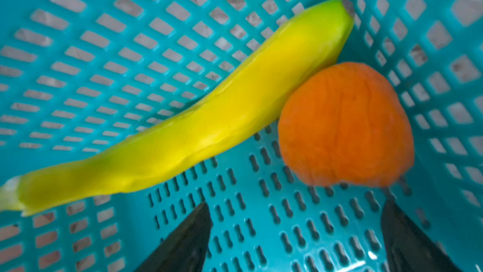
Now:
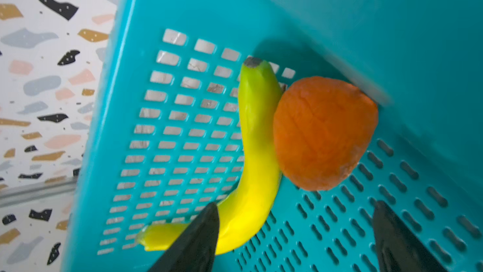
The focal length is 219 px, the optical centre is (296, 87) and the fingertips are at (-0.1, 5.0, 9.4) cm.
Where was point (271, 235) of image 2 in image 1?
[206, 179]
